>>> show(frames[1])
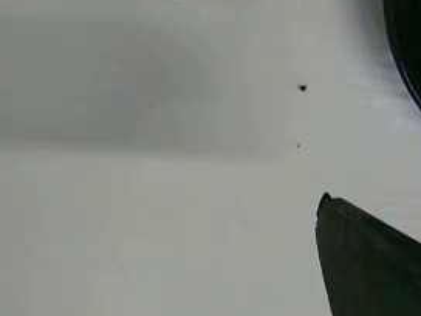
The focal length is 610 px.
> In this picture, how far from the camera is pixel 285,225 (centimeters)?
~23.9 centimeters
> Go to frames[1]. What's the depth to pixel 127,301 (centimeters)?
~27.1 centimeters
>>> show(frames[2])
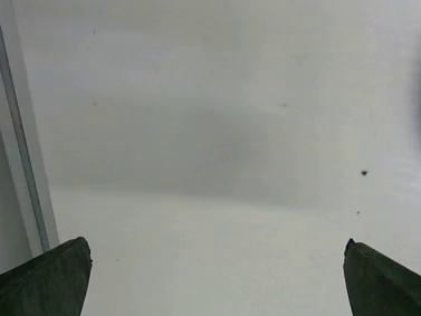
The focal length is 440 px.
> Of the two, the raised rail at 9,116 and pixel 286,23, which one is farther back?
the raised rail at 9,116
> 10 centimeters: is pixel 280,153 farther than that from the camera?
yes
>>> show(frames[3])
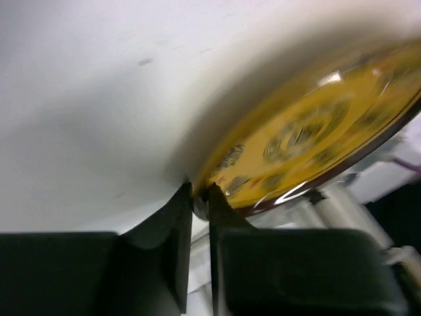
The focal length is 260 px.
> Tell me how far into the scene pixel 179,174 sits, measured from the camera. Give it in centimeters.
~13.2 centimeters
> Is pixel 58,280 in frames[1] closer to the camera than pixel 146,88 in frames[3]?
no
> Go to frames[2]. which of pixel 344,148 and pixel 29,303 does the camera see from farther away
pixel 344,148
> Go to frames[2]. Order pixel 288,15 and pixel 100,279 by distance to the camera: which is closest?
pixel 288,15
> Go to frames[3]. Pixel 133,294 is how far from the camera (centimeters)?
~5.1 centimeters
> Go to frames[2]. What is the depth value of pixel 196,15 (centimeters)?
~19.0 centimeters
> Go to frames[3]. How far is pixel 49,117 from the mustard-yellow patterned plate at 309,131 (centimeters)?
~12.6 centimeters
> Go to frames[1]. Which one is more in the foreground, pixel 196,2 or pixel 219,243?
pixel 196,2
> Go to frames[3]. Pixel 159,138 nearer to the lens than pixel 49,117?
no
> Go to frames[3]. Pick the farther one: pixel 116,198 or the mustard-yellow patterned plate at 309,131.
the mustard-yellow patterned plate at 309,131
